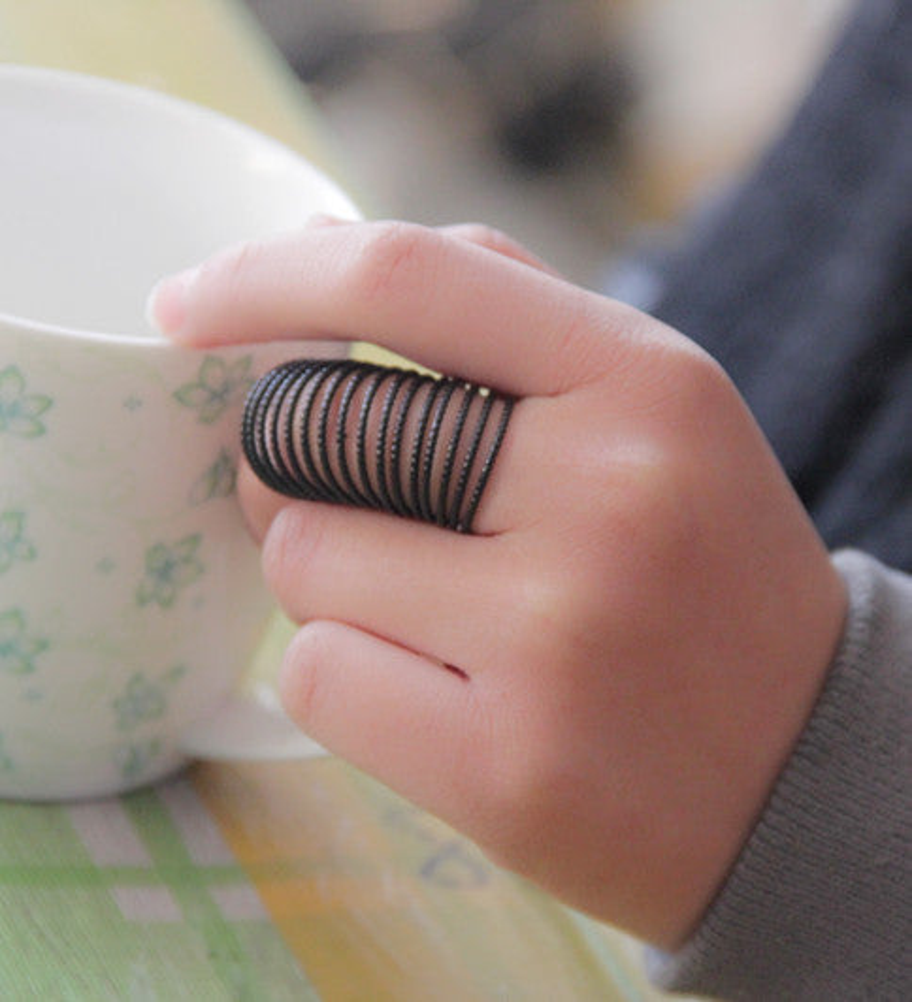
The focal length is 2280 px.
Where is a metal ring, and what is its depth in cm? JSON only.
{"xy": [375, 437], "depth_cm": 31.1}
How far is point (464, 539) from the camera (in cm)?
32.2
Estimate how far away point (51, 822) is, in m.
0.332
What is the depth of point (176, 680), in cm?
33.8
